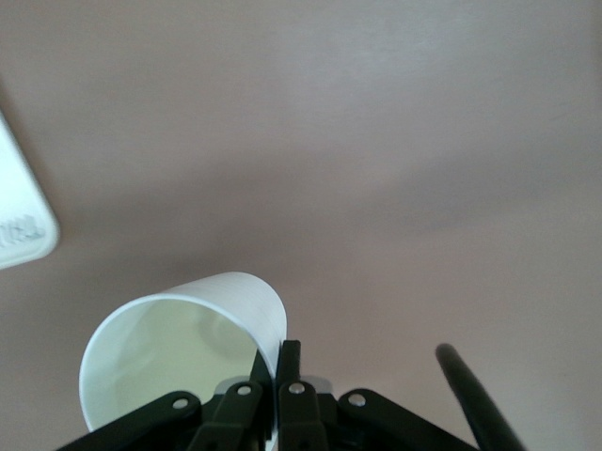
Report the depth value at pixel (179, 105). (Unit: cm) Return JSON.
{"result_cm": 34.4}
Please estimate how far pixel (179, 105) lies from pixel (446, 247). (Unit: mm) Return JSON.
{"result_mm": 305}
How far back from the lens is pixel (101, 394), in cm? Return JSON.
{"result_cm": 13.7}
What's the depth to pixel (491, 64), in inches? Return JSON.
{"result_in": 13.2}
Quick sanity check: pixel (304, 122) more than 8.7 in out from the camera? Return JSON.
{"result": true}
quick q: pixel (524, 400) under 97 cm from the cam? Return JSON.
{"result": true}
